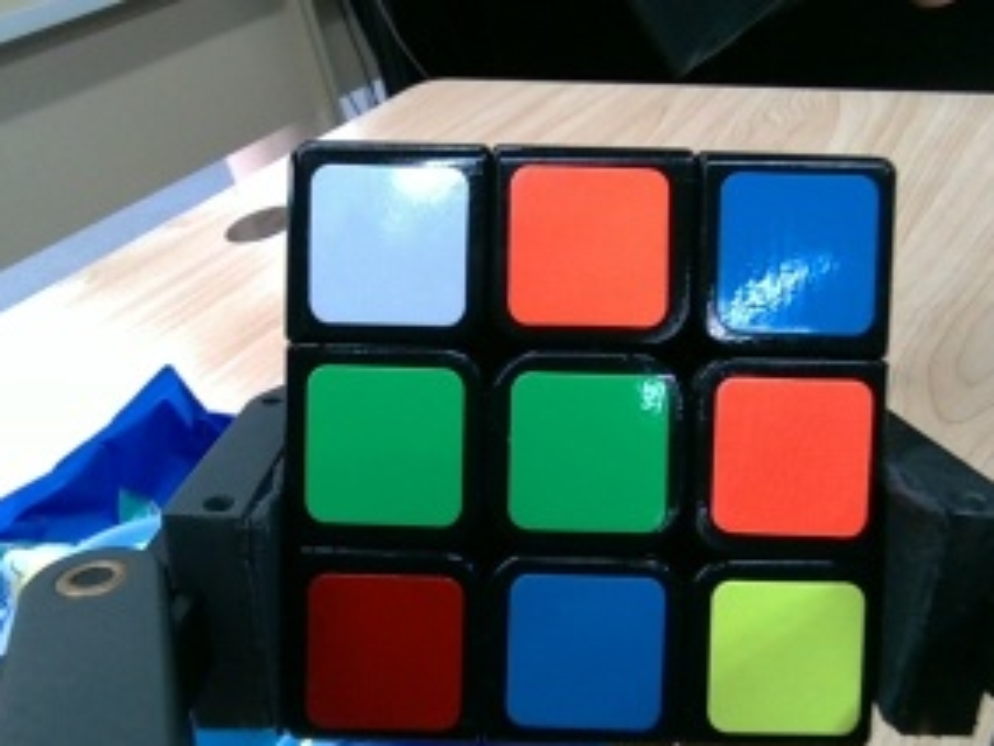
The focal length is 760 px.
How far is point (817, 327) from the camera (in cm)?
7.8
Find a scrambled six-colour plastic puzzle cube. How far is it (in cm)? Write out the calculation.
Position in the image: (586, 320)
Edge pixels: (287, 437), (875, 452)
Span in the image = √((875 - 287)² + (452 - 437)²) = 588 px
Actual span ≈ 6.2 cm
Distance from the camera = focal length · actual span / span in the image = 760 · 6.2 / 588 = 8.0 cm
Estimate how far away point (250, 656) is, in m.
0.075
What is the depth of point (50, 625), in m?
0.064
